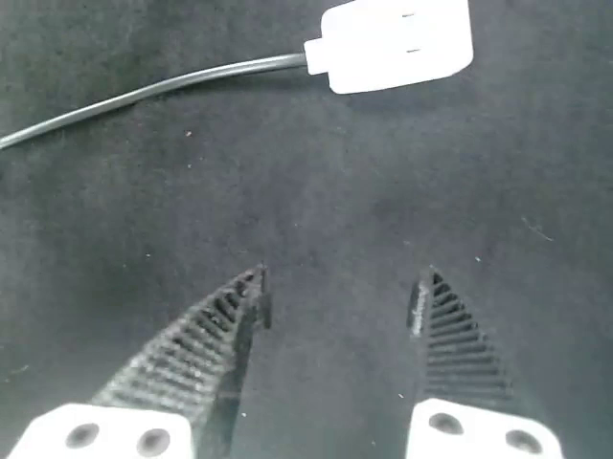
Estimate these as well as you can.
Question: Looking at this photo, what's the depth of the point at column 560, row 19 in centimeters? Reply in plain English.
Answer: About 16.5 cm from the camera.

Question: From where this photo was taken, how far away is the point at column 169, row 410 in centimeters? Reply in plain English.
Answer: 8.0 cm from the camera.

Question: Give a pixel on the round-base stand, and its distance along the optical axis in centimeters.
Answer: I can't answer that: there isn't a round-base stand in the photo.

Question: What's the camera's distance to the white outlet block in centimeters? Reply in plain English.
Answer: The depth is 15.3 cm.

